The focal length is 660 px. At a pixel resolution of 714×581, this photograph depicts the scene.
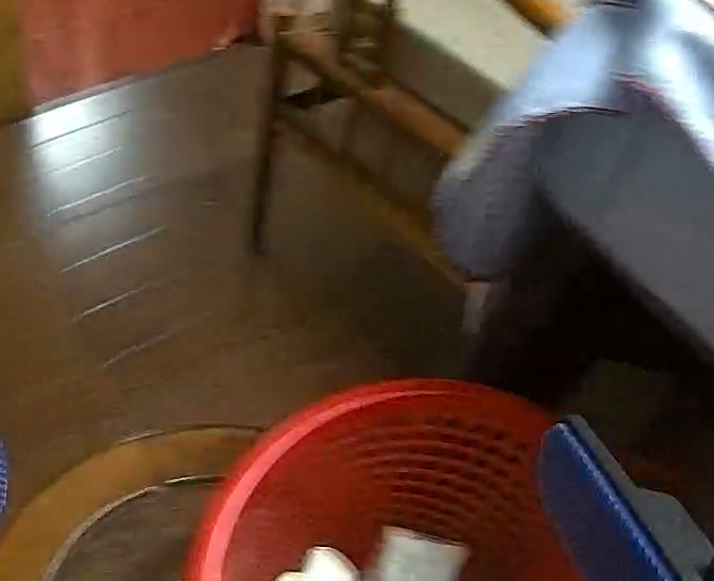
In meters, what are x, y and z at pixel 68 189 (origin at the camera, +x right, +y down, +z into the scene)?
(-0.561, -0.195, 1.184)

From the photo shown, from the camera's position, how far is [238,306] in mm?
1064

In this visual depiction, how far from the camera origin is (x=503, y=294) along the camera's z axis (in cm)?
36.2

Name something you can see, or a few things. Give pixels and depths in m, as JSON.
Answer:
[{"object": "red basket", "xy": [484, 423], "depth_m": 0.314}]

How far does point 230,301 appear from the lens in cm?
106.9

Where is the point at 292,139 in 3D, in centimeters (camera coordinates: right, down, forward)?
(-8.8, -21.0, 89.4)

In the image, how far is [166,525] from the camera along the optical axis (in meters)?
0.41

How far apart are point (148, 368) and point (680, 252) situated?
33.10 inches

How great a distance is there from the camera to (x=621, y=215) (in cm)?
25.8

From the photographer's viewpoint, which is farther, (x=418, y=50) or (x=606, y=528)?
(x=418, y=50)

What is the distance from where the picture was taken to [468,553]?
357mm

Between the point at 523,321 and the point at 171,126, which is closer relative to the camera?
the point at 523,321

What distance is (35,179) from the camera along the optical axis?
1.19 metres

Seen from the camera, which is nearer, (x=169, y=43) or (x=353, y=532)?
(x=353, y=532)

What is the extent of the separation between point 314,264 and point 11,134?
0.75 meters

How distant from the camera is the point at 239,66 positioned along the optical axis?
5.342ft

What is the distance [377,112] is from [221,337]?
0.45m

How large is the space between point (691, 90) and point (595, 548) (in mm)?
147
